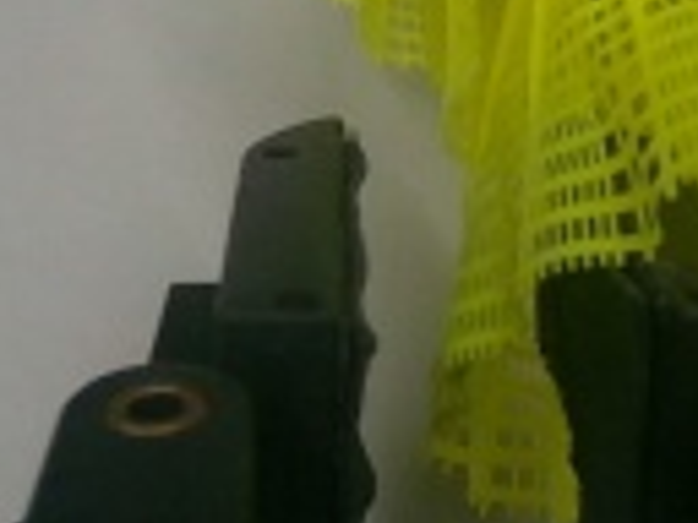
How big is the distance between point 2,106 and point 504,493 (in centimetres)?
7.7

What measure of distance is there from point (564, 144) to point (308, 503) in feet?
0.098

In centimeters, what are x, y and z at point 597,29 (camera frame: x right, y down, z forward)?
(1.8, -1.7, 8.3)

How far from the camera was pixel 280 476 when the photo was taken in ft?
0.247

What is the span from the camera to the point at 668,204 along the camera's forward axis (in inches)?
3.27

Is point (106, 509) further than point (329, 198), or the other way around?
point (329, 198)

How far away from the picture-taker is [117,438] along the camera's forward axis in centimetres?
6.8

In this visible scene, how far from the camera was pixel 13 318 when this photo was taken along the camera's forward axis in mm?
130

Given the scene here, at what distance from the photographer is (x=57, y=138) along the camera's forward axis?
14.1 cm

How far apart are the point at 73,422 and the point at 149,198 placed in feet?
0.230

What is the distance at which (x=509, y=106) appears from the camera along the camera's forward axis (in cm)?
8.8

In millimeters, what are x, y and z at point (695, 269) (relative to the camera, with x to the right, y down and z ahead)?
(22, 0, 75)

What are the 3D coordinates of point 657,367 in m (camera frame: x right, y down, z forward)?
(0.019, 0.006, 0.073)

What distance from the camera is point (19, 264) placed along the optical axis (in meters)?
0.133

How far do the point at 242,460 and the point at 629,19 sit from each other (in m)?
0.041

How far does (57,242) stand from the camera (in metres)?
0.134

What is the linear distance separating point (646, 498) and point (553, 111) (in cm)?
2.7

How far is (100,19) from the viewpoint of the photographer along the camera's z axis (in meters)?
0.150

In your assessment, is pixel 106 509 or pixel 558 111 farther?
pixel 558 111
